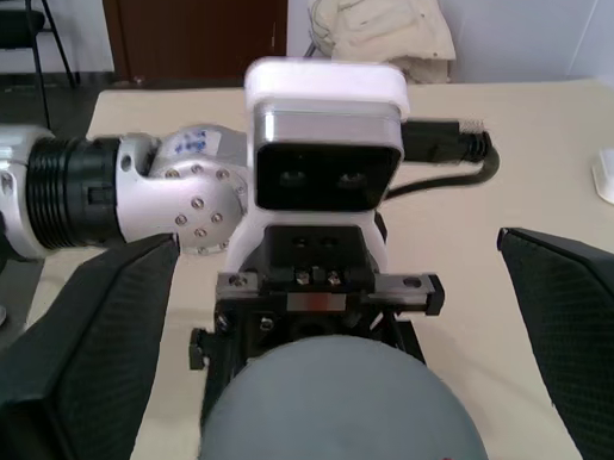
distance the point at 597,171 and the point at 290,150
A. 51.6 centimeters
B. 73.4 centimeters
A. 51.6 centimeters
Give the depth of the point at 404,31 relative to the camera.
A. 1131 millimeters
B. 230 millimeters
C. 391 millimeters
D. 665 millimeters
A. 1131 millimeters
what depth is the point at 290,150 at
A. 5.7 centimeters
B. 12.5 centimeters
B. 12.5 centimeters
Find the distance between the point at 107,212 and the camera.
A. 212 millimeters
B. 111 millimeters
A. 212 millimeters
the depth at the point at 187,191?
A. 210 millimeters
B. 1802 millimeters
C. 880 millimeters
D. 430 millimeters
A. 210 millimeters
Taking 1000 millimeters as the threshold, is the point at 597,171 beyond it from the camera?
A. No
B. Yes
A. No
